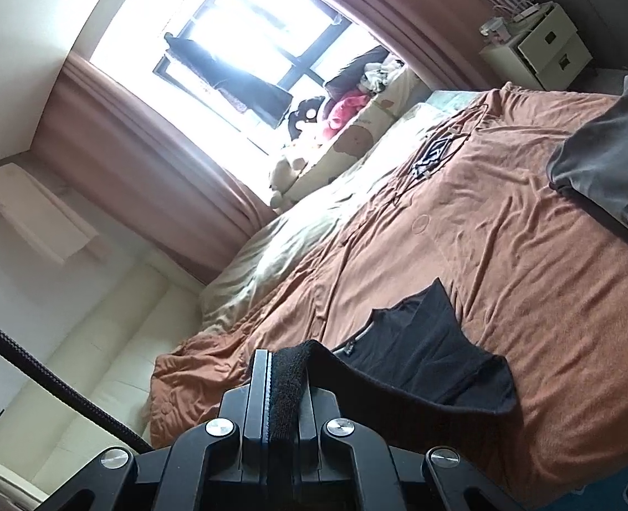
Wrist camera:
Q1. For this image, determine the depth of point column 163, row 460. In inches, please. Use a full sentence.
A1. The depth of point column 163, row 460 is 2.7 in.

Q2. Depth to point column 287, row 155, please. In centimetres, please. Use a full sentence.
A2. Point column 287, row 155 appears at a camera distance of 203.8 cm.

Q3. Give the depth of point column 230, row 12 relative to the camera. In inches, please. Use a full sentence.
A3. Point column 230, row 12 has a depth from the camera of 79.1 in.

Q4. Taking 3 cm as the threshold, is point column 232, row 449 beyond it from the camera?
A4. yes

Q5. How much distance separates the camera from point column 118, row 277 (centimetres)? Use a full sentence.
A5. Seen from the camera, point column 118, row 277 lies at a depth of 197.0 cm.

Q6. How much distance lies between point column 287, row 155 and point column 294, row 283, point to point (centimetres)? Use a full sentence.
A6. The distance from point column 287, row 155 to point column 294, row 283 is 104.8 cm.

